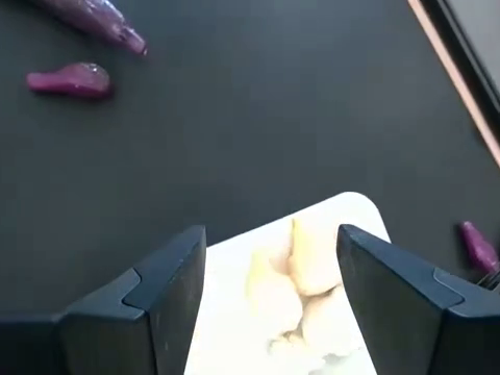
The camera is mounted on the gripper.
Question: Which way across the photo must the pale white plastic tray located at (227, 349) be dragged so that it reaches the dark purple eggplant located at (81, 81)? Answer right or left.
Answer: left

Question: Which way does the pale white plastic tray located at (227, 349) have to go in the picture to reach the dark purple eggplant? Up or down?
Answer: up

Question: Does pushing the gripper 5 cm ahead make its fingertips overshoot the pale white plastic tray located at (227, 349)?
Answer: no

